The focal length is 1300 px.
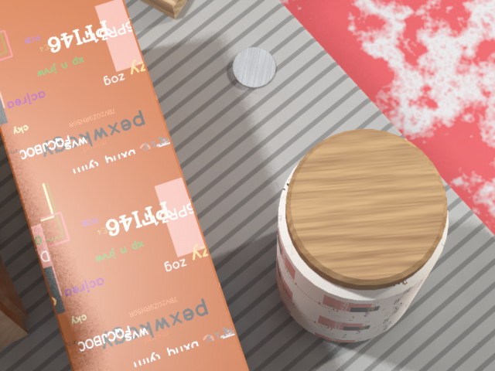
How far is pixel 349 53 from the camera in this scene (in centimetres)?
134.7

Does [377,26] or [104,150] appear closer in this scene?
[104,150]

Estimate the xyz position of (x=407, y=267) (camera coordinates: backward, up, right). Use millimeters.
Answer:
(-514, -33, 63)

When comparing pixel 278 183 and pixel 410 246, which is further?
pixel 278 183

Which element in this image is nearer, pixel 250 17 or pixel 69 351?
pixel 69 351

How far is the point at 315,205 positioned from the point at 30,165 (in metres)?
0.114

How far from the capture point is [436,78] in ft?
4.393

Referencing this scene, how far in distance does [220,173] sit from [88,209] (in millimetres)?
176

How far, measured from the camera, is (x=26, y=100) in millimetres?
521

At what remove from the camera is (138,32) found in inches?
27.52

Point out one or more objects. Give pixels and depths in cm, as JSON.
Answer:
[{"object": "jar", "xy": [358, 233], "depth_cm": 51.8}]

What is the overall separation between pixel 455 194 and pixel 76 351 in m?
0.256

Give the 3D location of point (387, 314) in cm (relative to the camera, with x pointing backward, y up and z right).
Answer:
(-58.2, -5.8, 6.2)

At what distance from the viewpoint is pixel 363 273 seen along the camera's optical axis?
0.514 meters

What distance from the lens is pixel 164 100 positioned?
68.9 cm

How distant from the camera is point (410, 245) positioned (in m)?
0.517

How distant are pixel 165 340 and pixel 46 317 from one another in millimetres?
179

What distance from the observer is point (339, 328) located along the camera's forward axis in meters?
0.609
